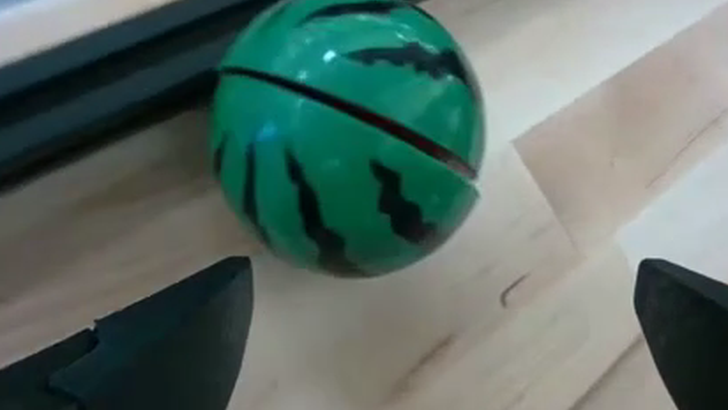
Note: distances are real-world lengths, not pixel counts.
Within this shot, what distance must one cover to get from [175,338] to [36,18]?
11.1 cm

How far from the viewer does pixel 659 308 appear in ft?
0.32

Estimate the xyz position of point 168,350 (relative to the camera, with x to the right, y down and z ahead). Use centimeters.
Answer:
(-2.5, 1.9, 7.7)

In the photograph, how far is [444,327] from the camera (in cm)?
16.2

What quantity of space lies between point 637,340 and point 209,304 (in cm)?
14.7

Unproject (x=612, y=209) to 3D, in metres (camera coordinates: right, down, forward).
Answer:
(0.083, 0.001, 0.187)

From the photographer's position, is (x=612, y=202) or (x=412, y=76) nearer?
(x=412, y=76)

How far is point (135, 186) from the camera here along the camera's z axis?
0.14 m

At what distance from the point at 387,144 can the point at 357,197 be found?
0.45 inches

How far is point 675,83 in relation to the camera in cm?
20.8

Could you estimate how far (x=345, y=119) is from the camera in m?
0.10

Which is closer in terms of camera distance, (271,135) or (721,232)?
(271,135)

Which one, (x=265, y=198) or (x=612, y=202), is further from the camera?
(x=612, y=202)

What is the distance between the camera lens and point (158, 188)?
14.7 cm

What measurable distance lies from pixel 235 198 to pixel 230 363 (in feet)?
0.12

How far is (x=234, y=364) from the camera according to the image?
9.9cm

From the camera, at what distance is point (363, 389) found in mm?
152
